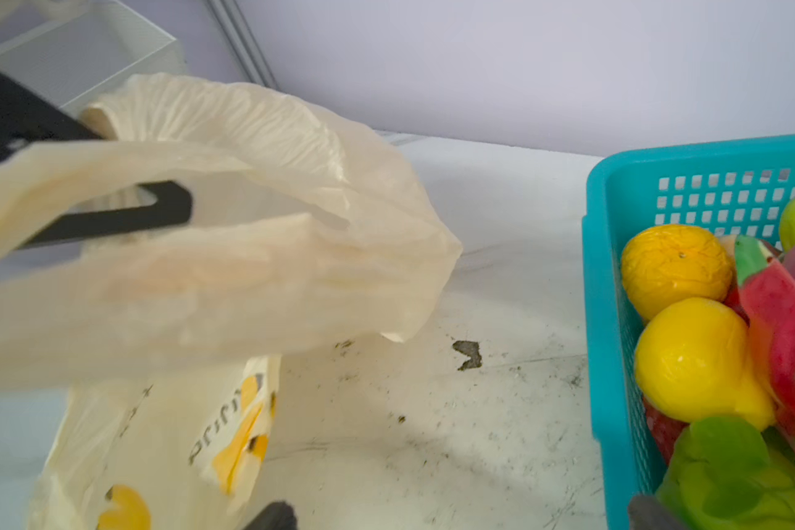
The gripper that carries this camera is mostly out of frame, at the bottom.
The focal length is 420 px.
The side offset from the fingertips to the teal basket at (x=724, y=187) works out to 0.192 metres to the right.
Relative to the camera, the teal basket at (x=724, y=187) sits at a depth of 0.292 metres.
